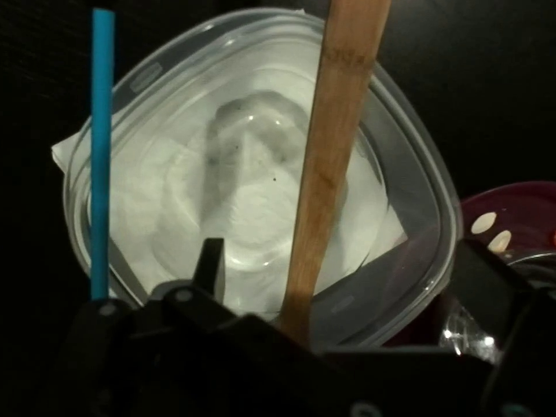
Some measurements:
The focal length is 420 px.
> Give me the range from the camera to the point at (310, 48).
23.7 cm
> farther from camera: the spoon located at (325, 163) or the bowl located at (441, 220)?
the bowl
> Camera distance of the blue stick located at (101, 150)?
15.0 cm
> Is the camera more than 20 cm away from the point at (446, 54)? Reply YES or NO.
YES
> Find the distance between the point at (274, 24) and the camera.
16.9 cm
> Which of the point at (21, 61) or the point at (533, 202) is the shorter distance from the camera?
the point at (21, 61)
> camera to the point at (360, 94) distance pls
15.6 cm
